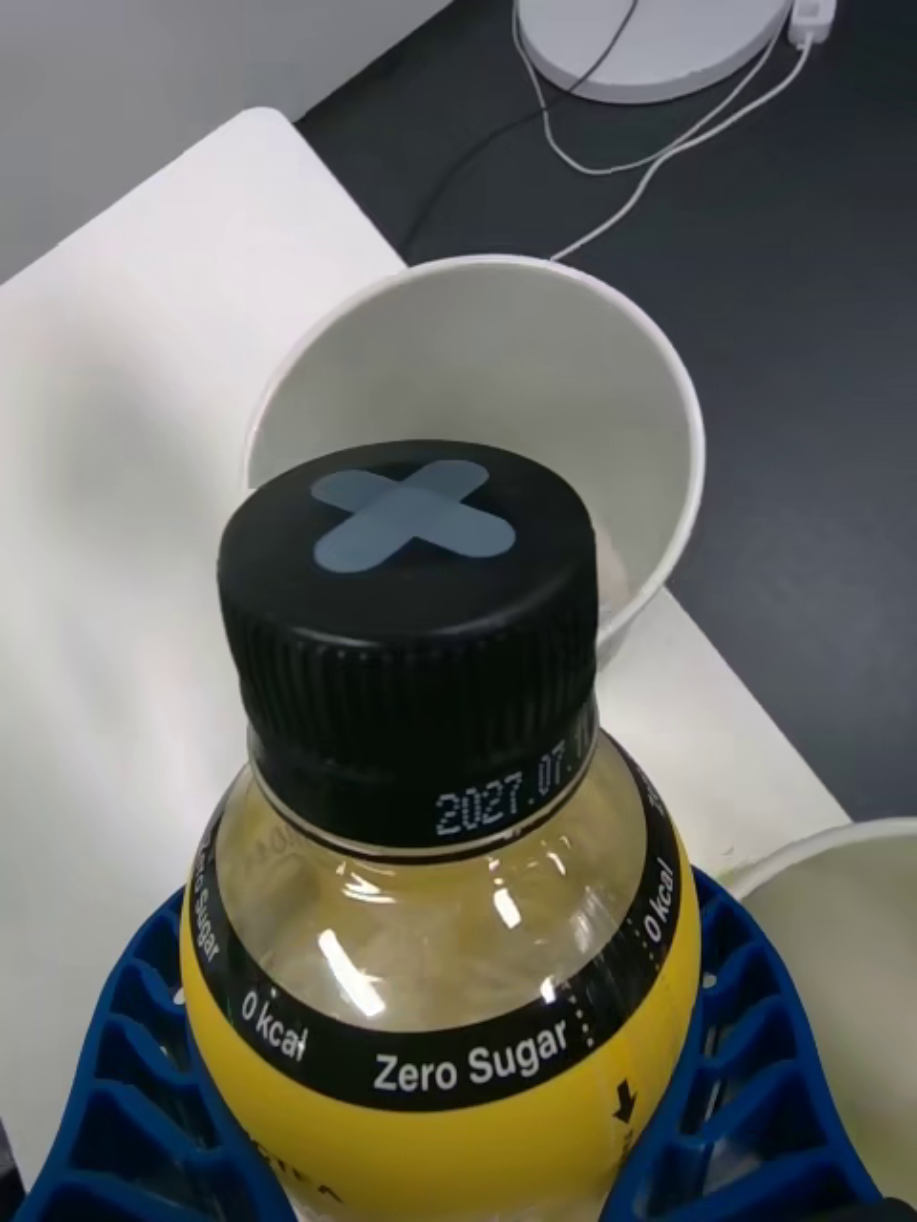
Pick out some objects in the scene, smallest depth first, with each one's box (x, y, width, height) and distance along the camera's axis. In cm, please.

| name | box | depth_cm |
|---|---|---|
| white cup | [245, 256, 460, 405] | 40.7 |
| white round base | [520, 0, 269, 103] | 150.2 |

